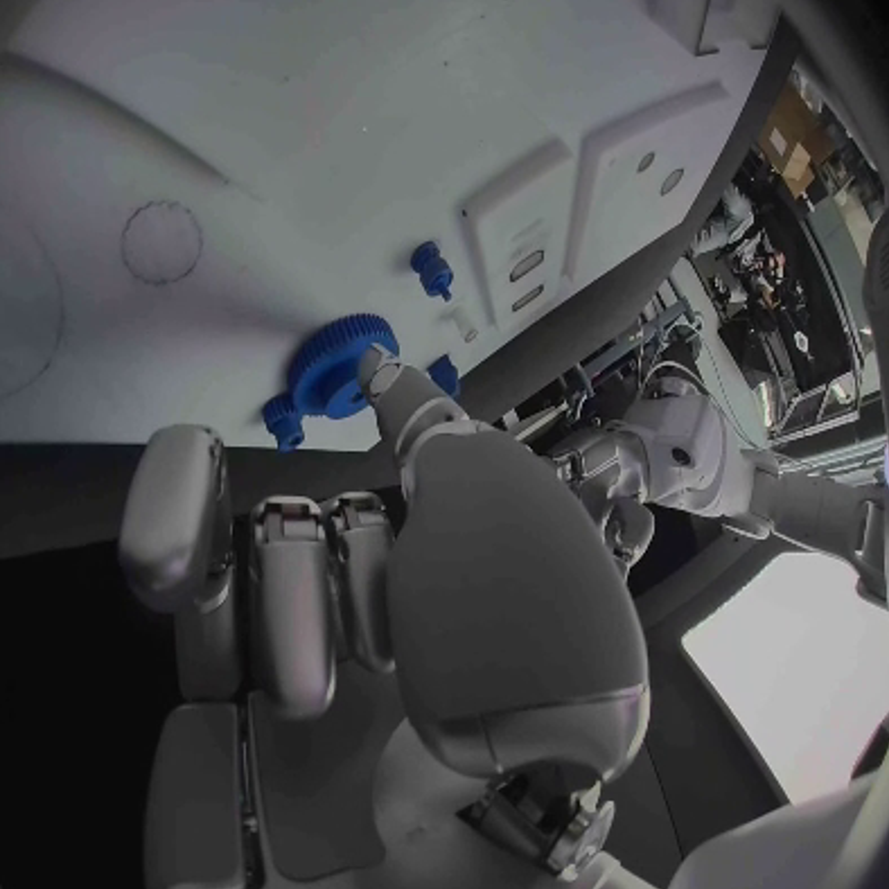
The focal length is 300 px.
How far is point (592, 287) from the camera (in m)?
0.25
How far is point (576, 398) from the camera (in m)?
1.30
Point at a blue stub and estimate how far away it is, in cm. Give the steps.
Pixel: (434, 274)
Endpoints: (420, 247), (448, 299)
Size in the image = √((448 − 420)² + (299 − 247)²) = 59 px
Real size ≈ 2.2 cm
Depth = focal length × real size / size in the image = 300 × 2.2 / 59 = 11.2 cm
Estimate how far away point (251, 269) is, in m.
0.08
